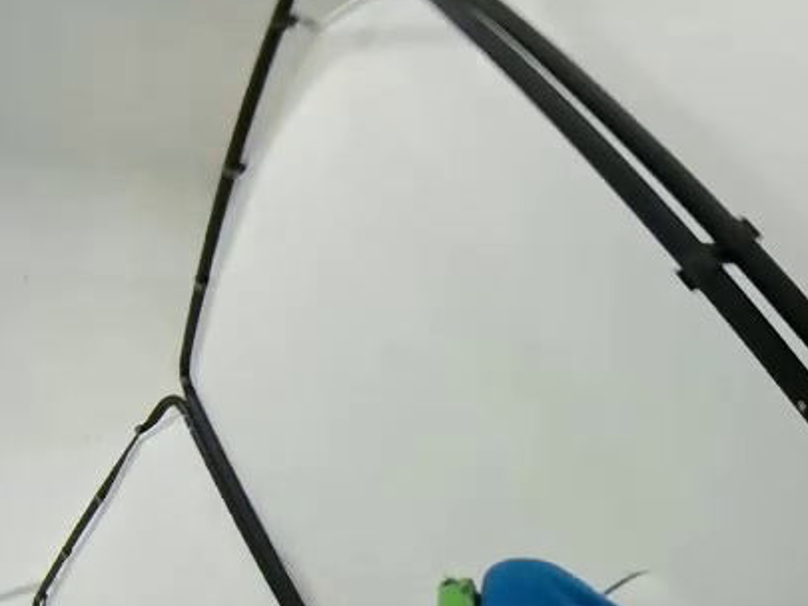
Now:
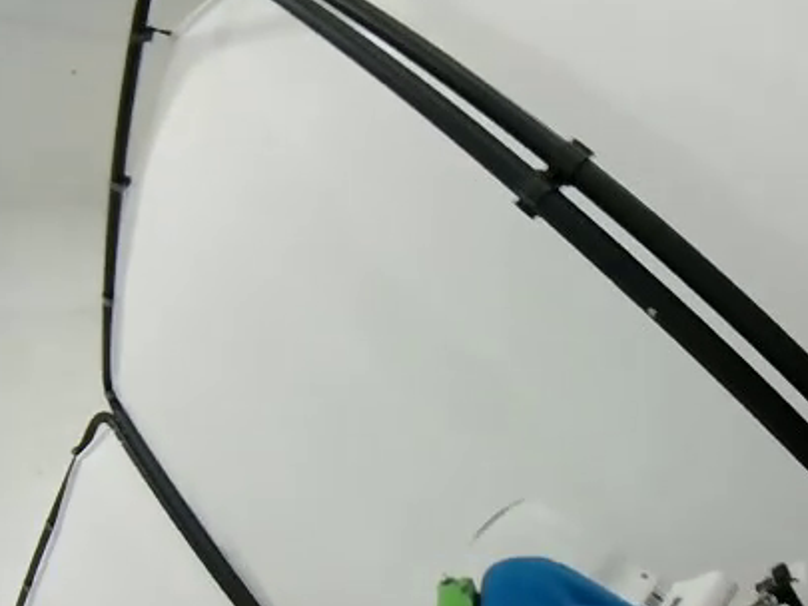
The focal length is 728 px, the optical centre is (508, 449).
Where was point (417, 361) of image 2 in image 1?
[522, 403]
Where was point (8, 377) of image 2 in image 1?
[71, 339]
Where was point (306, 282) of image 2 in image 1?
[417, 304]
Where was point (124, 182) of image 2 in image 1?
[239, 169]
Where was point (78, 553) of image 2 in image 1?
[126, 531]
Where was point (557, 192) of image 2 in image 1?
[721, 270]
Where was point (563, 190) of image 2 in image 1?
[727, 268]
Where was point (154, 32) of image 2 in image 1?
[297, 22]
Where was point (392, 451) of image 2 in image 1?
[479, 487]
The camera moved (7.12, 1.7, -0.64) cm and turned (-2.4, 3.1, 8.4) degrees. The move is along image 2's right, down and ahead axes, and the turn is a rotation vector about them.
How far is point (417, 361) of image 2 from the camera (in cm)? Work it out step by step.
Same point in image 1: (522, 403)
Lens distortion: small
With the camera's turn undone = (522, 403) rotated by (2.4, -3.1, -8.4) degrees = (474, 374)
Shift in x = 474 - 417 = 57 px
Pixels from centre = 474 - 508 = -34 px
Depth = (focal length * move right - pixels from centre * move ahead) / shift = (728 * 7.12 - (-34) * (-0.64)) / 57 = (5183.36 - 21.76) / 57 = 5161.6 / 57 = 90.6 cm
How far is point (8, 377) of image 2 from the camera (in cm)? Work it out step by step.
Same point in image 1: (71, 339)
Lens distortion: too large to triangulate
Estimated depth ≈ 280.2 cm
